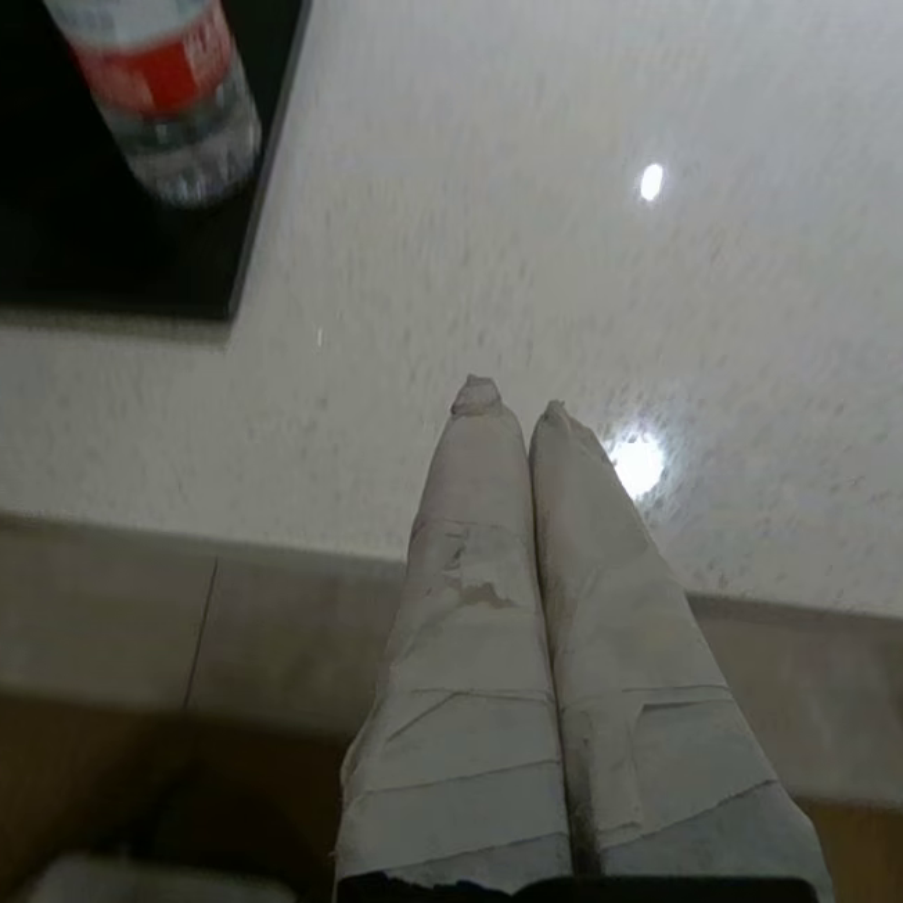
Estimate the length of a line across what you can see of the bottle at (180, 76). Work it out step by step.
Real span ≈ 6.2 cm
Endpoints: (100, 117), (236, 48)
Span in pixels = √((236 − 100)² + (117 − 48)²) = 153 px
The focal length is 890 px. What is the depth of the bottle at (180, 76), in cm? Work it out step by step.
Distance = focal length × real span ÷ span in pixels = 890 × 6.2 ÷ 153 = 36.1 cm
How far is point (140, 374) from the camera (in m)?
0.382
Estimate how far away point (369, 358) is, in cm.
38.0
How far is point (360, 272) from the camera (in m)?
0.395
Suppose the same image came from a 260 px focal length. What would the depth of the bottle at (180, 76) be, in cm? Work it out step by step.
Distance = focal length × real span ÷ span in pixels = 260 × 6.2 ÷ 153 = 10.5 cm
